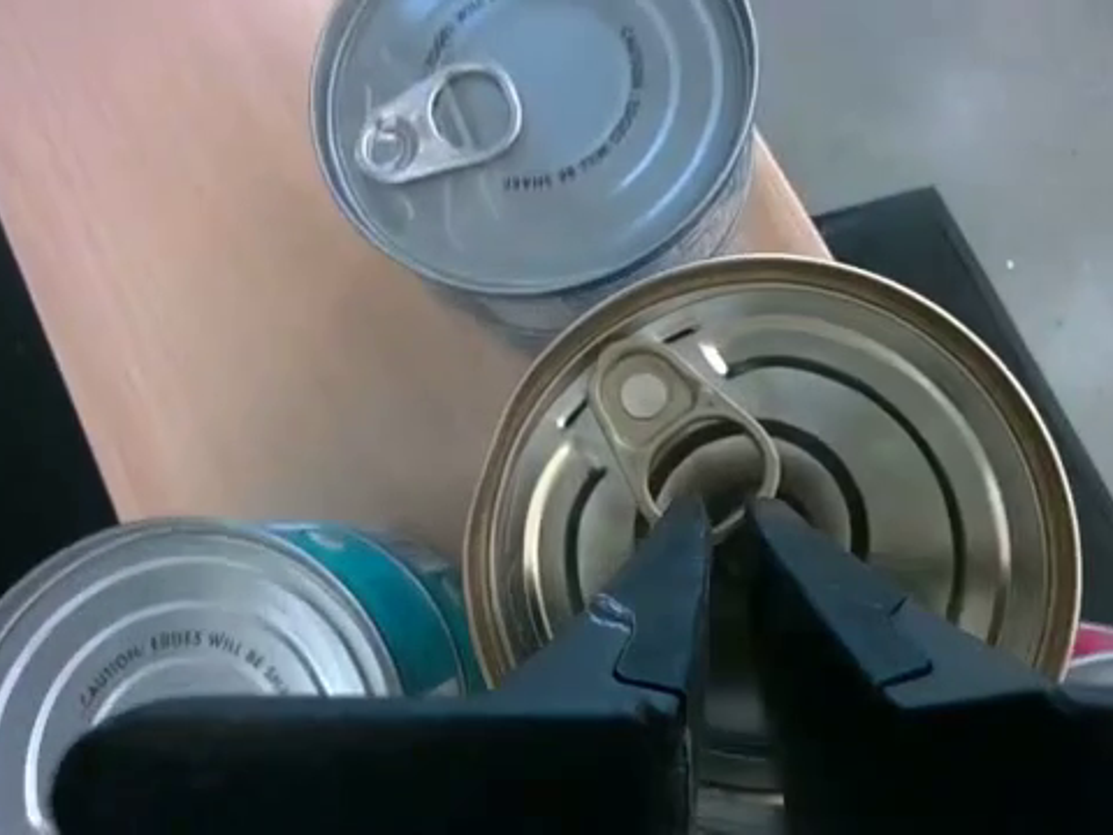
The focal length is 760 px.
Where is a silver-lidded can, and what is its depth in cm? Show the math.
Position in the image: (789, 349)
Edge pixels: (486, 472), (1061, 465)
Span in the image = √((1061 − 486)² + (472 − 465)²) = 575 px
True span ≈ 8.2 cm
Depth = focal length × true span ÷ span in the image = 760 × 8.2 ÷ 575 = 10.8 cm
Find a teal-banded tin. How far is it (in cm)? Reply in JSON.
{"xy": [179, 606], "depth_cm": 13.0}
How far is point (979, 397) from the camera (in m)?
0.106
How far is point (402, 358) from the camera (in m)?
0.198
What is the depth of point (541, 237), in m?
0.135
